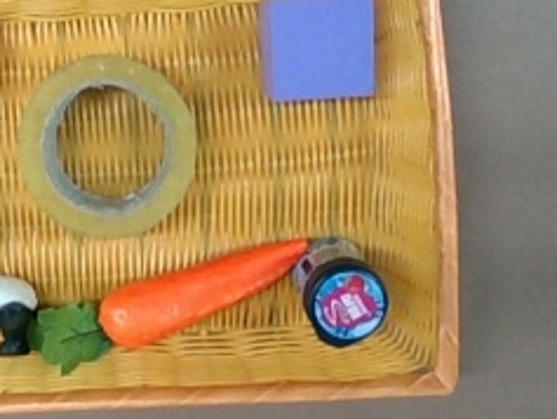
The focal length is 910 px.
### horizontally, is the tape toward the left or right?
Left.

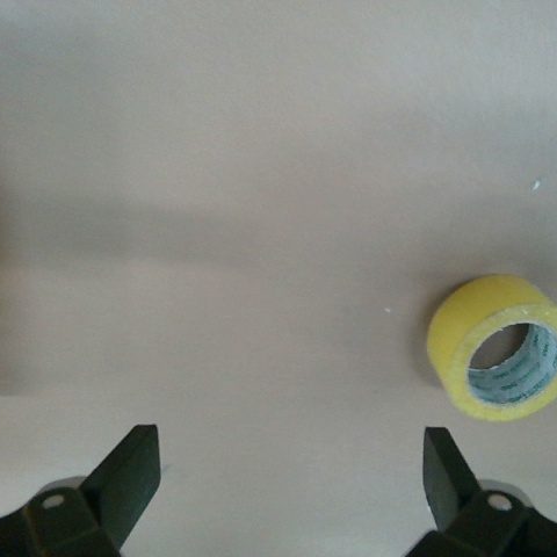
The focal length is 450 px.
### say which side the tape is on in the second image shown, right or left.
Right.

